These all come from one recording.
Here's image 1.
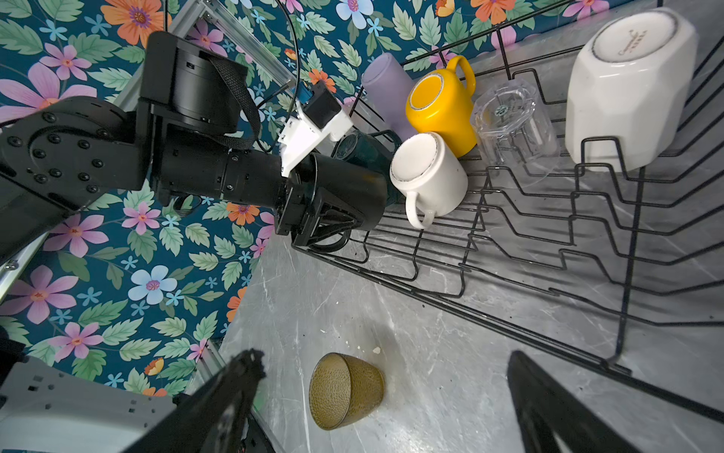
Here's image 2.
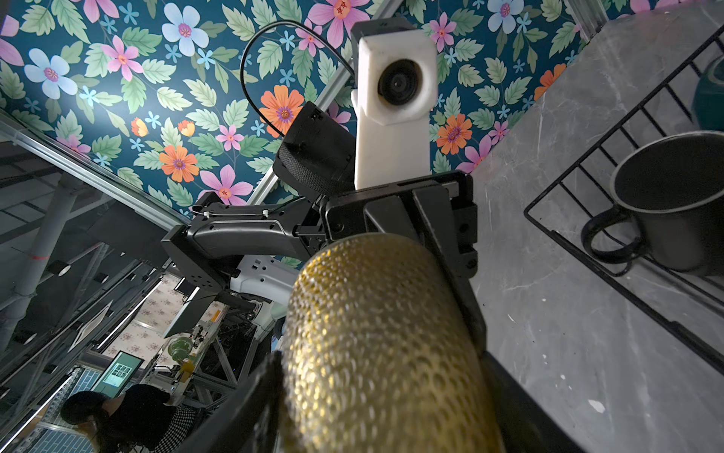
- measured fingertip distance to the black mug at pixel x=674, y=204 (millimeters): 264
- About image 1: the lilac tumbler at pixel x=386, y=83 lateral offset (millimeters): right 16
